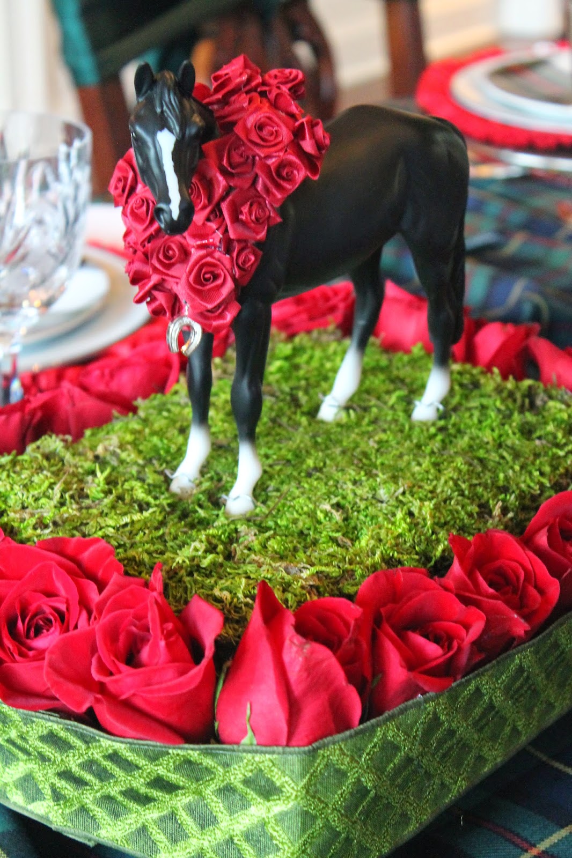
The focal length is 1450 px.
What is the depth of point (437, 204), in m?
0.69
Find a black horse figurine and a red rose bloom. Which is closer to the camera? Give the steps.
Black horse figurine: pixel (315, 244), depth ~ 65.3 cm
Red rose bloom: pixel (141, 667), depth ~ 56.5 cm
Compare the depths: 56.5 < 65.3
Answer: red rose bloom
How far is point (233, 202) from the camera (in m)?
0.61
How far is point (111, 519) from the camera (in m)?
0.66
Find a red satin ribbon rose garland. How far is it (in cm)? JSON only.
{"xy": [222, 197], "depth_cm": 61.0}
